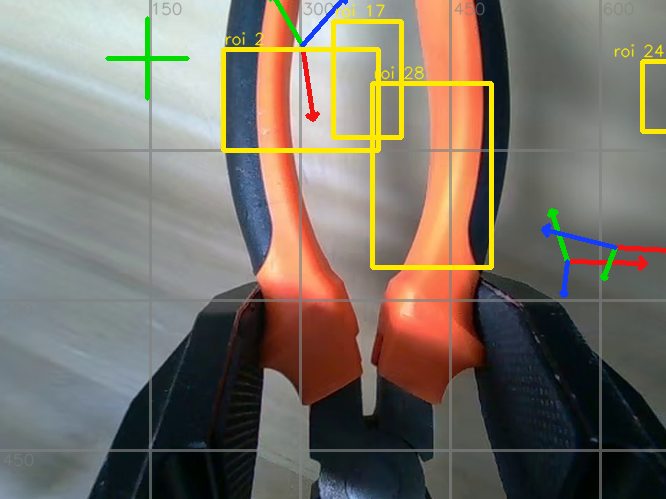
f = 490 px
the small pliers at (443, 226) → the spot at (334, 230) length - 64 mm
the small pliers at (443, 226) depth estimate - 84 mm
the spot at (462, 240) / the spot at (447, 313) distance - 13 mm
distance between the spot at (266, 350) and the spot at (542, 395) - 46 mm
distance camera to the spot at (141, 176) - 153 mm
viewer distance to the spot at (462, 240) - 84 mm
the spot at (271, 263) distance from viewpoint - 85 mm
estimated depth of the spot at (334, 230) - 145 mm
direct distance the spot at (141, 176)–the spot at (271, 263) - 88 mm
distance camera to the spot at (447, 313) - 84 mm
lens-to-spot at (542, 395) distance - 68 mm
